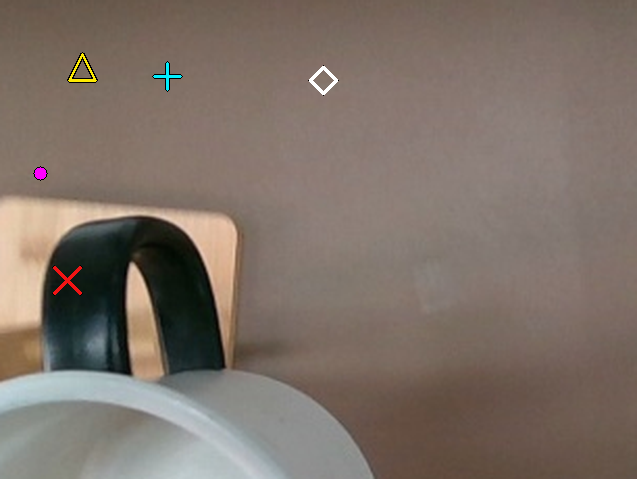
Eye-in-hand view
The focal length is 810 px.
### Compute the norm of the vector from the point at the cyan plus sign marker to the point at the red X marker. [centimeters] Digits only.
38.9

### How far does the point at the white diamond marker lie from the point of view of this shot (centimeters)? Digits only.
51.9

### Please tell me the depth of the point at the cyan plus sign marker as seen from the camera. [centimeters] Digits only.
53.5

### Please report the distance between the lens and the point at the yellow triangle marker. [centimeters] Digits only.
54.4

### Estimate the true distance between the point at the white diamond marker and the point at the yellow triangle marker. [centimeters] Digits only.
15.7

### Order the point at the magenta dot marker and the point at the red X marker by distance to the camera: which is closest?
point at the red X marker

